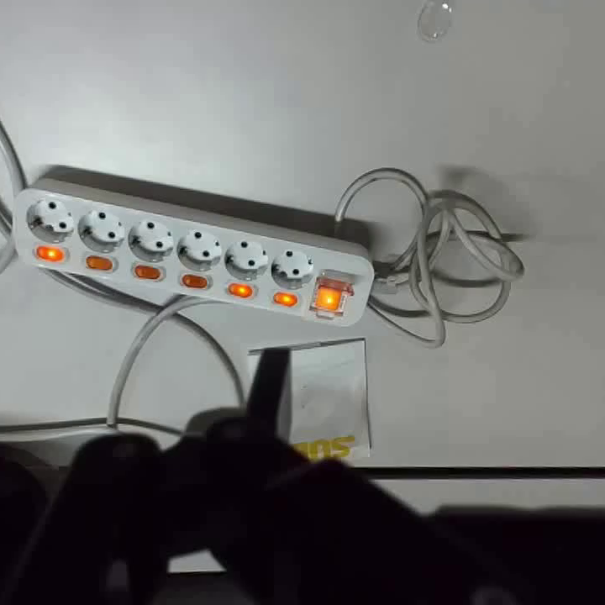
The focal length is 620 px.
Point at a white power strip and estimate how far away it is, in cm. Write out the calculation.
Position in the image: (118, 238)
Edges: (13, 218), (368, 292)
Span in pixels = sqrt((368 - 13)**2 + (292 - 218)**2) = 363 px
Real span ~ 31.2 cm
Depth = focal length * real span / span in pixels = 620 * 31.2 / 363 = 53.3 cm
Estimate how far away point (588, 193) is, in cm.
61.2
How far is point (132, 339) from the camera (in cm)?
62.5
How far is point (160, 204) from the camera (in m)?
0.55
